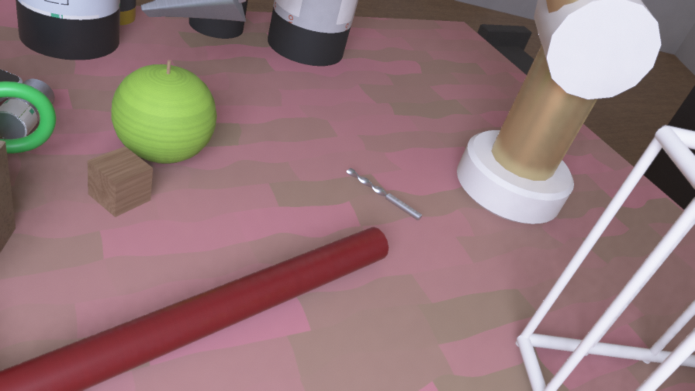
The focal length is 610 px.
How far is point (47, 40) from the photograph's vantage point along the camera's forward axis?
0.54 m

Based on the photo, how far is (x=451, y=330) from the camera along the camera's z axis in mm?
415

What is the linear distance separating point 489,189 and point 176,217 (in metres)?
0.26

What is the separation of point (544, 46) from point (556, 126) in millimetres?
68

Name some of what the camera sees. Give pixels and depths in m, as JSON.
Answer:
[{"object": "block", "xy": [119, 181], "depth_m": 0.402}, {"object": "battery", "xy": [22, 112], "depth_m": 0.441}]

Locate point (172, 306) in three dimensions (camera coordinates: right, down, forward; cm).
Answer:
(-9.9, 6.3, 34.3)

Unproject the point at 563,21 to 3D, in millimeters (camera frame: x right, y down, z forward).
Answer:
(152, -123, 427)

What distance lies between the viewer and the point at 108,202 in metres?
0.41

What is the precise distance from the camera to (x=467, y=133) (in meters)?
0.63

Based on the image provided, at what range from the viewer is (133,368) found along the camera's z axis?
0.33 m

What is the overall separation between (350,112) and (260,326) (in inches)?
11.25

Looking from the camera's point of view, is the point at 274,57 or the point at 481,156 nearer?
the point at 481,156

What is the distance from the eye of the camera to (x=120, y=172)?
0.41 meters

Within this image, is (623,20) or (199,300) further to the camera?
(623,20)

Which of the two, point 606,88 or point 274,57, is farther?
point 274,57

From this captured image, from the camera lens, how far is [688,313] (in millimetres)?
405

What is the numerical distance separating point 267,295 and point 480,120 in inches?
14.86

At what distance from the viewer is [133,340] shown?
32.0 cm
